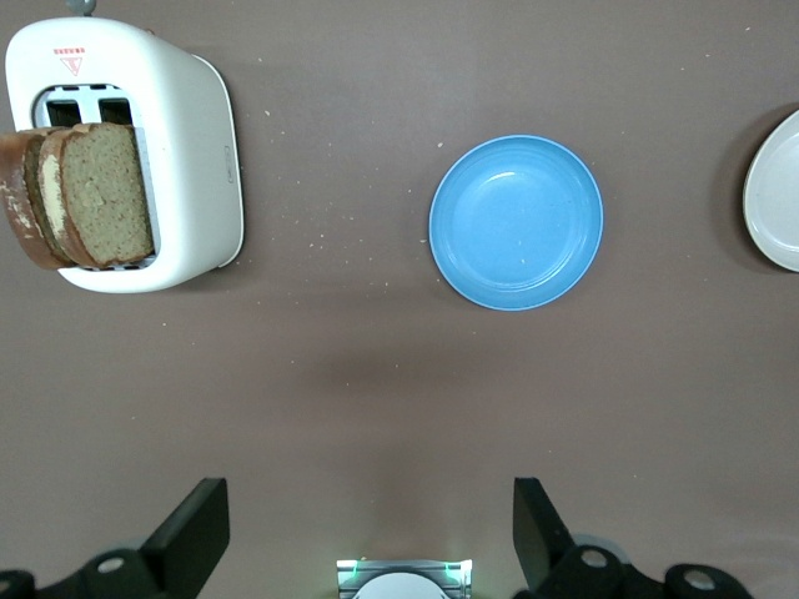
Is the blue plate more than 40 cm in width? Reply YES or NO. NO
